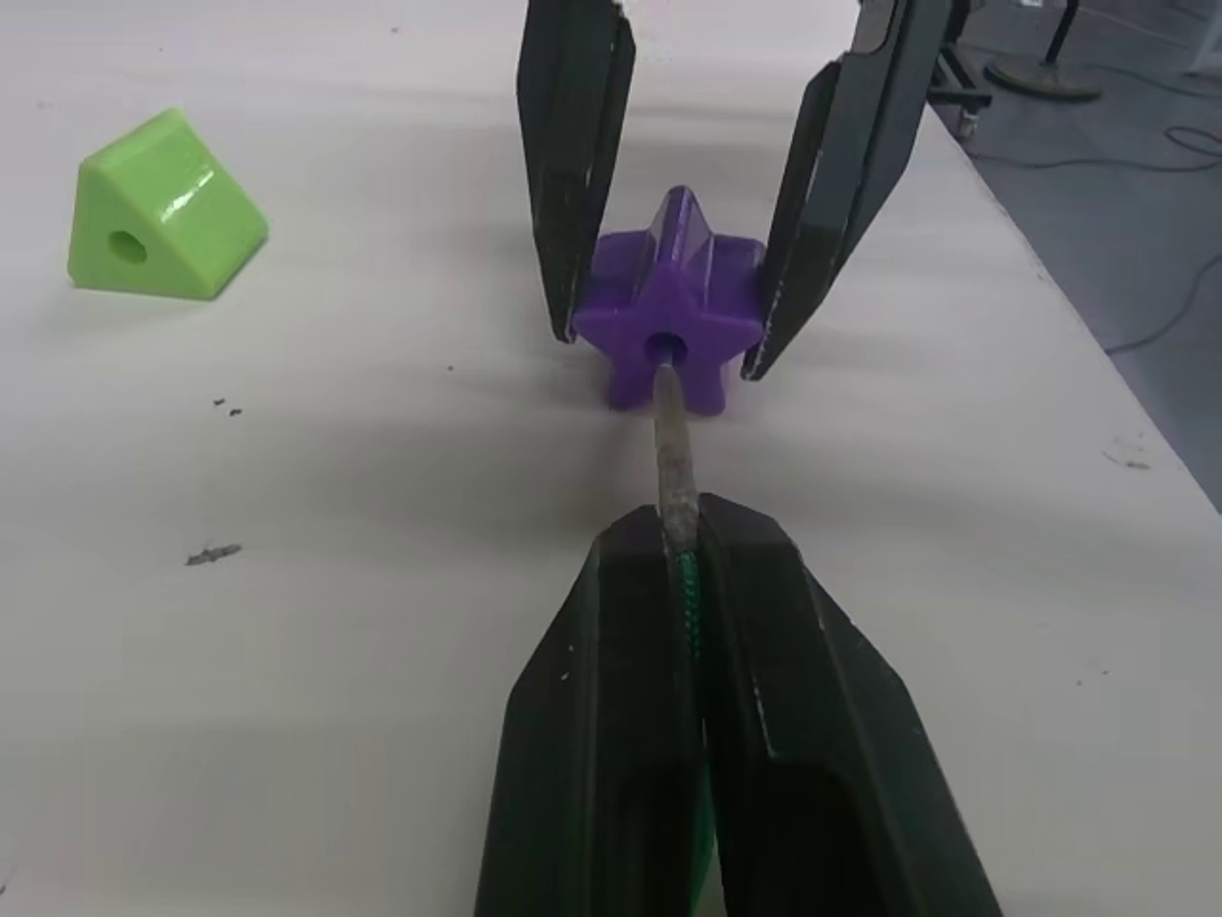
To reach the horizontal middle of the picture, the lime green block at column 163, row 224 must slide right.
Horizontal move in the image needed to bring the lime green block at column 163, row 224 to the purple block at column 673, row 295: right.
